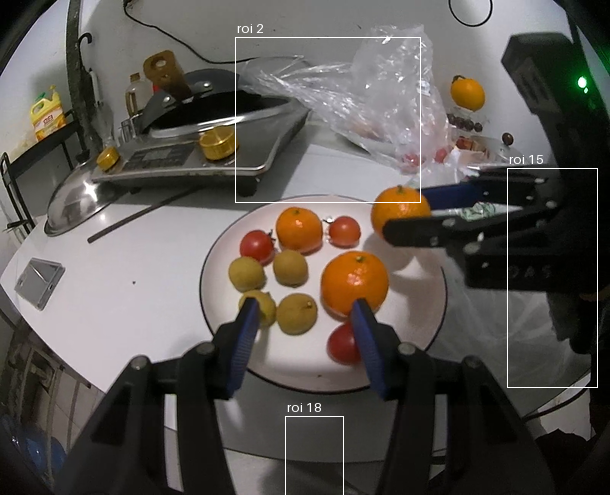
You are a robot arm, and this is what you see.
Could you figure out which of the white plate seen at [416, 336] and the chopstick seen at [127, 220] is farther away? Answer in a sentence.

Measured from the camera, the farther of the white plate seen at [416, 336] and the chopstick seen at [127, 220] is the chopstick.

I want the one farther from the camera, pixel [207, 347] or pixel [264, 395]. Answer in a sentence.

Between pixel [207, 347] and pixel [264, 395], the more distant from the lens is pixel [264, 395].

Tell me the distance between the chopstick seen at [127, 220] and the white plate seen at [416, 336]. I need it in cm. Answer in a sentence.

Measured point to point, the chopstick seen at [127, 220] and the white plate seen at [416, 336] are 35.6 centimeters apart.

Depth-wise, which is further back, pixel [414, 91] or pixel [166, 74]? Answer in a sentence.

Comparing pixel [166, 74] and pixel [414, 91], the more distant object is pixel [414, 91].

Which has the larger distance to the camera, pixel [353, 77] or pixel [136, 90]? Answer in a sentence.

Of pixel [353, 77] and pixel [136, 90], the more remote from the camera is pixel [136, 90].

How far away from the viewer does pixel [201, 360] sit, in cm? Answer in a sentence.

In camera coordinates, pixel [201, 360] has a depth of 6.8 centimeters.

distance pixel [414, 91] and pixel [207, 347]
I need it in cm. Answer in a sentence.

Between pixel [414, 91] and pixel [207, 347], the distance is 43.3 centimeters.

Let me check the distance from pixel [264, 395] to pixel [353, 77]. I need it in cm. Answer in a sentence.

A straight line from pixel [264, 395] to pixel [353, 77] would be 39.0 centimeters long.

